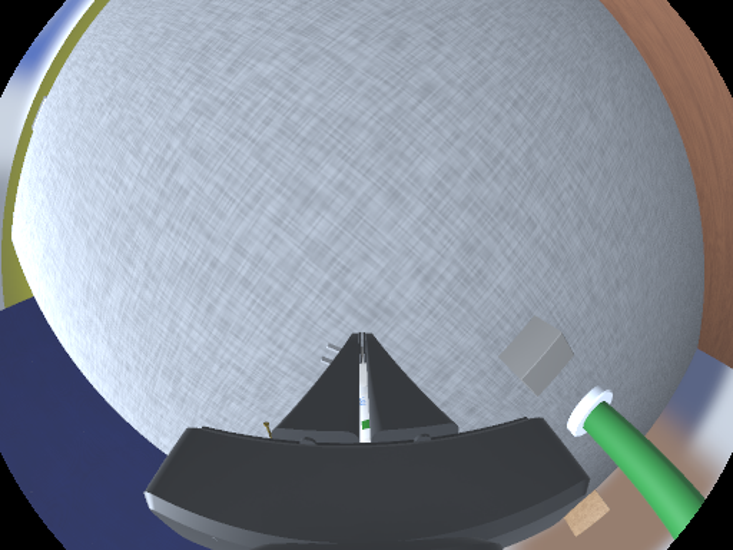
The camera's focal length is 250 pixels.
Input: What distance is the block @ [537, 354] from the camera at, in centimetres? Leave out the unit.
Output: 16.6
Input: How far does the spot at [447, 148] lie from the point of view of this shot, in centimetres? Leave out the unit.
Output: 16.1
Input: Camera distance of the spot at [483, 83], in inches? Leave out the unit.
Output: 5.8
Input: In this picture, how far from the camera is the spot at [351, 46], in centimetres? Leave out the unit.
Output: 13.7
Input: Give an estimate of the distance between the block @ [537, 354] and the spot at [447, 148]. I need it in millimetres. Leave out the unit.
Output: 175
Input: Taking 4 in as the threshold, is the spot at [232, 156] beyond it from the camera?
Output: Yes.
